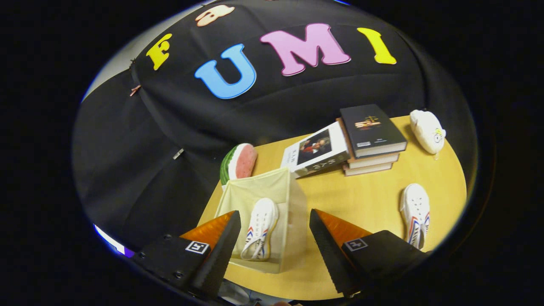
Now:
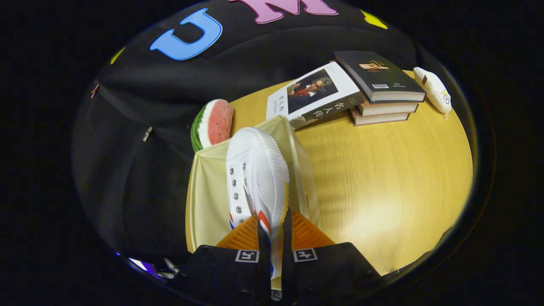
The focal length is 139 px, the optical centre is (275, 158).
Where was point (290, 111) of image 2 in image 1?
[298, 163]
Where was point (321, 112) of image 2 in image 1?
[318, 165]
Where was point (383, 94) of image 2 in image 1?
[366, 151]
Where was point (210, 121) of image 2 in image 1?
[238, 161]
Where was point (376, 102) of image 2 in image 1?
[360, 157]
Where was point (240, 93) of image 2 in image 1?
[264, 139]
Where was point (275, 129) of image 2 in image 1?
[281, 176]
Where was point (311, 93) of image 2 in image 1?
[314, 150]
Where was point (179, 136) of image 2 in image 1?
[205, 164]
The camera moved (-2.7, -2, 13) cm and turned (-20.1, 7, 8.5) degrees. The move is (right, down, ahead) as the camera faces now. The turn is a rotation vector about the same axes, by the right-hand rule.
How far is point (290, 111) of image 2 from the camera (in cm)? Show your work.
Same point in image 1: (298, 163)
Lens distortion: too large to triangulate
Estimated depth ≈ 33.6 cm
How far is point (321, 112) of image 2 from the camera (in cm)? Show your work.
Same point in image 1: (318, 165)
Lens distortion: too large to triangulate
Estimated depth ≈ 28.4 cm
